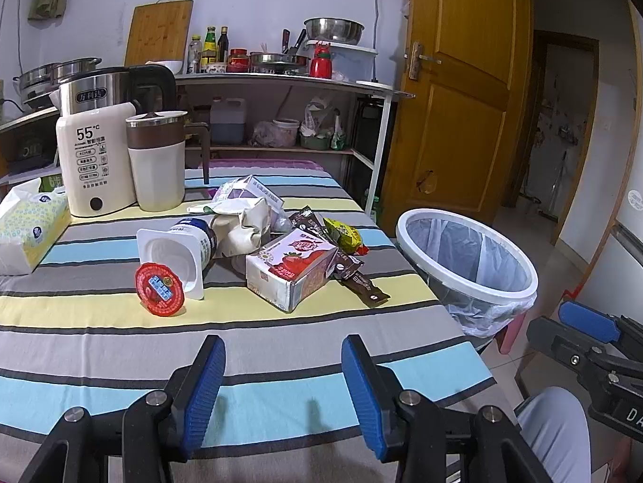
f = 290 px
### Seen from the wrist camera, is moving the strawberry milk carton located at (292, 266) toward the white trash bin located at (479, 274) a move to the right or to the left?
right

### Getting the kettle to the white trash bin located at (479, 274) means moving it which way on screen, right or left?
right

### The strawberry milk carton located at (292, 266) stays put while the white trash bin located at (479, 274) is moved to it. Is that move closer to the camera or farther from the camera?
closer

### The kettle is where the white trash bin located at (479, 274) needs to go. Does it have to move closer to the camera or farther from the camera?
closer

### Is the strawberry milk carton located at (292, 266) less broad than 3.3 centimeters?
no

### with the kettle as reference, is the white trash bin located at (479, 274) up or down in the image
down

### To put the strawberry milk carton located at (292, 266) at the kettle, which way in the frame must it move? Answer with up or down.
up

